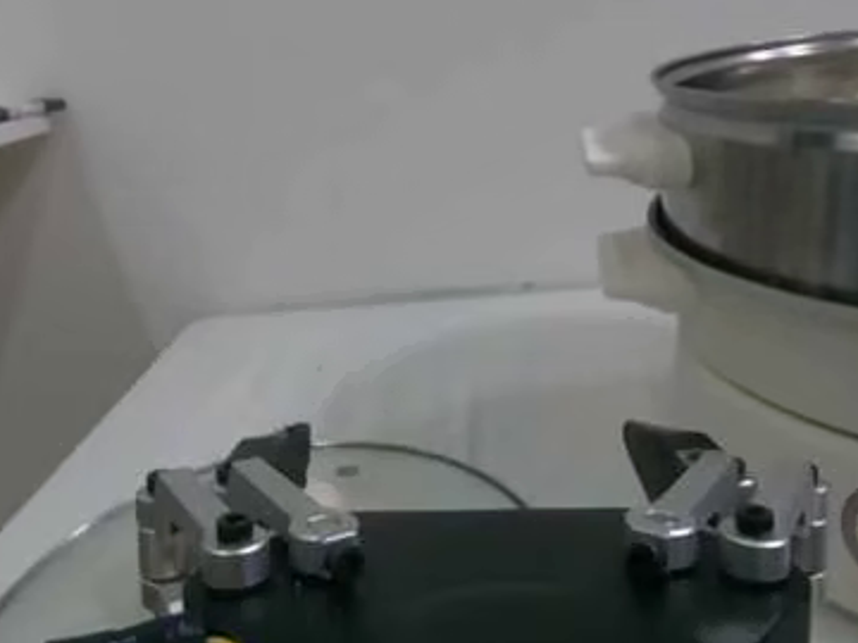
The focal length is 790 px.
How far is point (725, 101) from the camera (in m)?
0.30
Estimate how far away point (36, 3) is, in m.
0.69
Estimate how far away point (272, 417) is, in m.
0.56
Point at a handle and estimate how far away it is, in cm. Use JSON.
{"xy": [637, 153], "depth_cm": 34.5}
